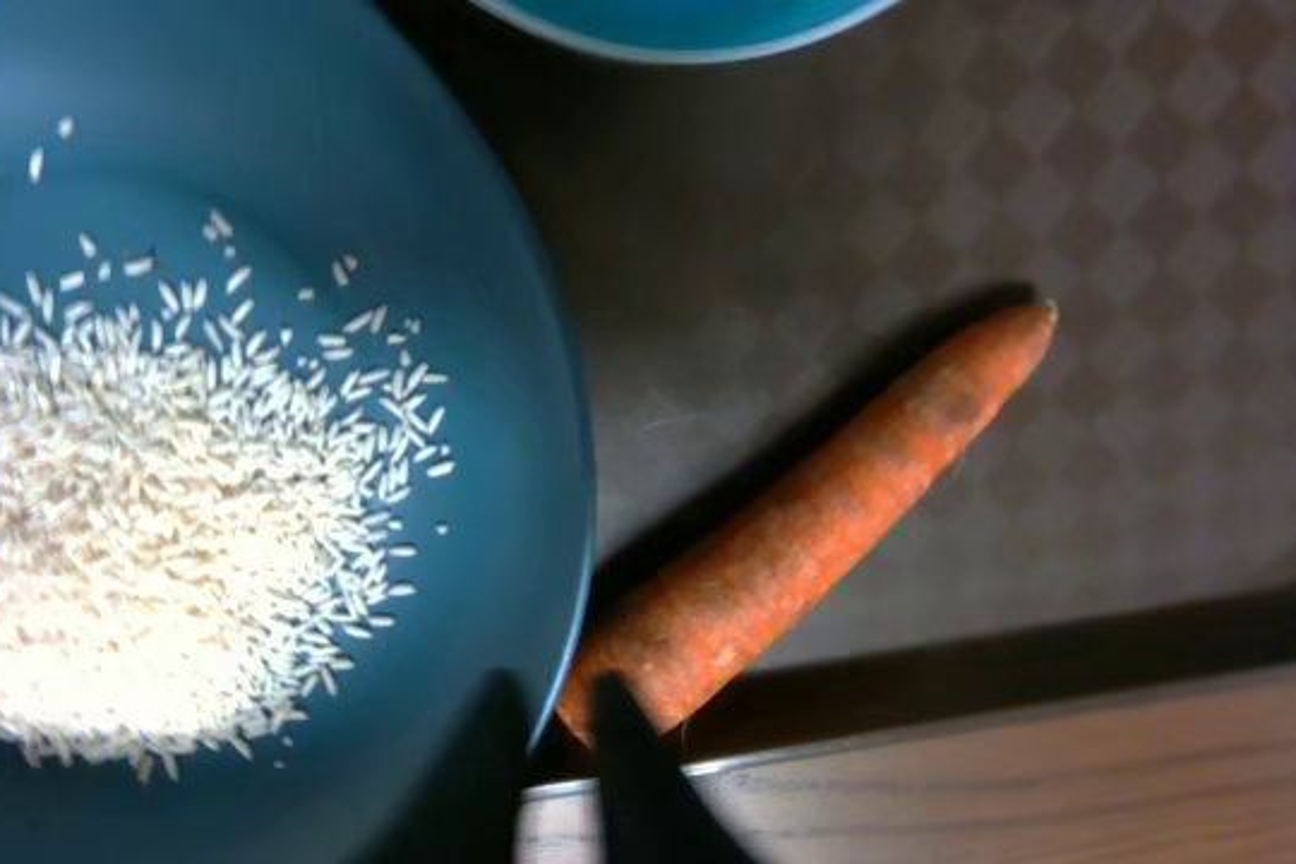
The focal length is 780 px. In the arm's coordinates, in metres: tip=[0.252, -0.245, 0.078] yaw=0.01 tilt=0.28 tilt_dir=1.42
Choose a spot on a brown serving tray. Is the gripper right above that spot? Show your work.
Brown serving tray: pixel (800, 202)
Where the gripper would land: (529, 552)
Offset right in the image ≈ 0.057 m
Offset up in the image ≈ 0.069 m
Image right, in the arm's axes = (cos(yaw), sin(yaw)) = (cos(0.01), sin(0.01)) = (1.000, 0.010)
Image up, in the arm's axes = (-sin(yaw), cos(yaw)) = (-0.010, 1.000)
Move = offset right × image right + offset up × image up = 0.057 × (1.000, 0.010) + 0.069 × (-0.010, 1.000) = (0.056, 0.070) m
Target = tip + move = (0.252, -0.245) + (0.056, 0.070) = (0.308, -0.175) m
Distance to move = √(0.056² + 0.070²) = 0.090 m
Lined up (within 0.02 m)? 0.090 ≥ 0.02, so no
